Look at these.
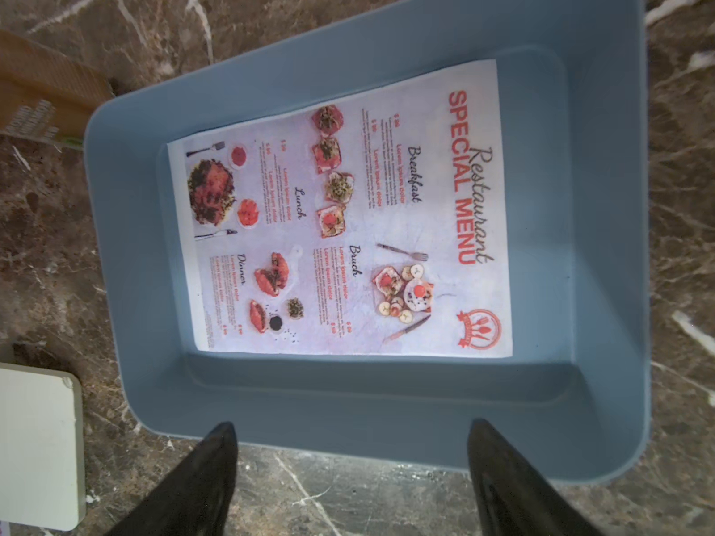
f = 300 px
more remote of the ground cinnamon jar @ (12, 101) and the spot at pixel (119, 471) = the spot at pixel (119, 471)
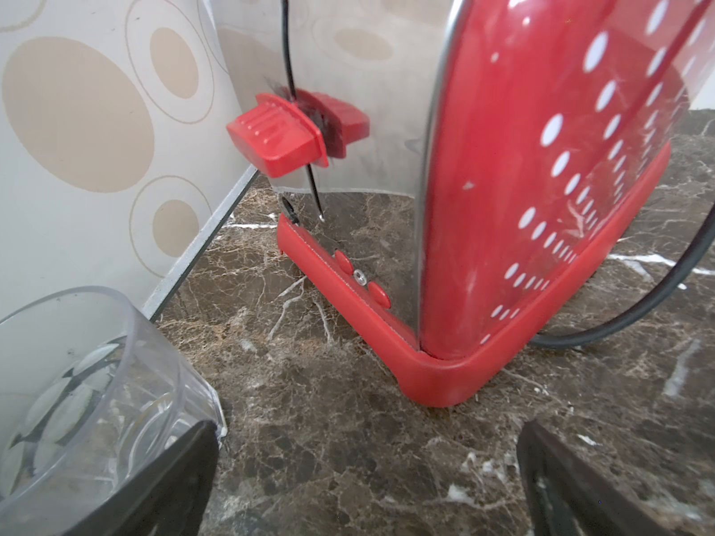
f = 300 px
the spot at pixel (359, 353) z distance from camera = 19.3 centimeters
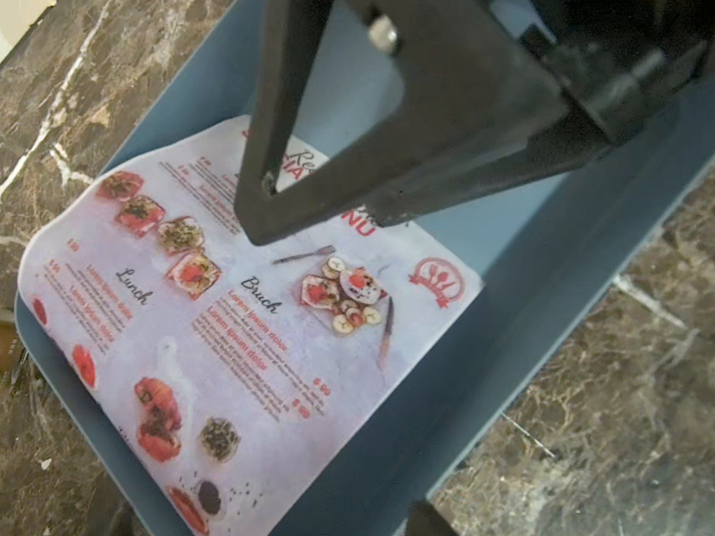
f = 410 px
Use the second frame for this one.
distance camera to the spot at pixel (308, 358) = 19.7 centimeters
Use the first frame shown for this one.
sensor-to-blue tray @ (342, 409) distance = 17.9 centimeters
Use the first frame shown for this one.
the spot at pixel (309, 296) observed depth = 18.6 centimeters
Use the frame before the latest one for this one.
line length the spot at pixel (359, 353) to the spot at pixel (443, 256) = 11.8 centimeters
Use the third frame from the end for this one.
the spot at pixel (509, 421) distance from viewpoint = 15.4 centimeters
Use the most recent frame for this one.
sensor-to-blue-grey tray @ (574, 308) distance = 15.0 centimeters
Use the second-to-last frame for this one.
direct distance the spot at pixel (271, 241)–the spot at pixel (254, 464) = 16.3 centimeters
